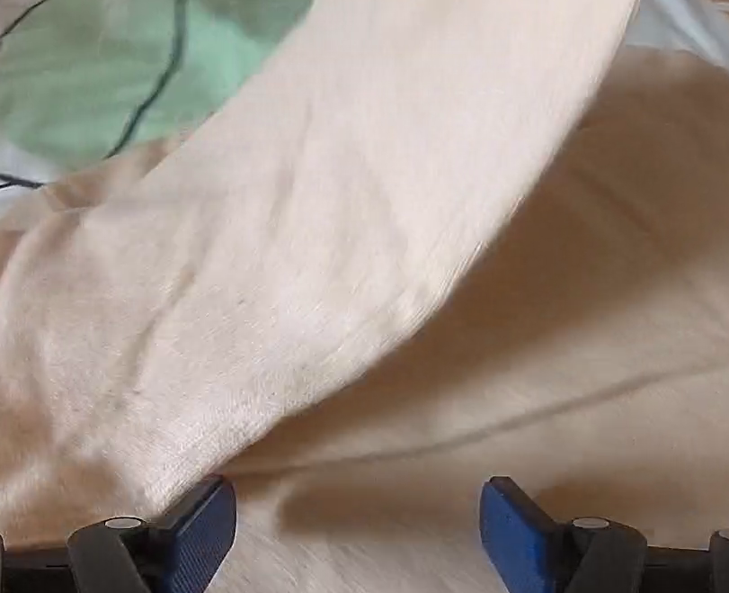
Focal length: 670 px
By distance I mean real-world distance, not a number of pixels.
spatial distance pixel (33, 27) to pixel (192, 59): 5.4 inches
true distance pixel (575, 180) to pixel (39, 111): 10.1 inches
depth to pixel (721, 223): 8.9 inches
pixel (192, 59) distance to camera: 12.3 inches
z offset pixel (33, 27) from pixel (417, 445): 7.3 inches
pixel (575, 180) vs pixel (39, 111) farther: pixel (39, 111)
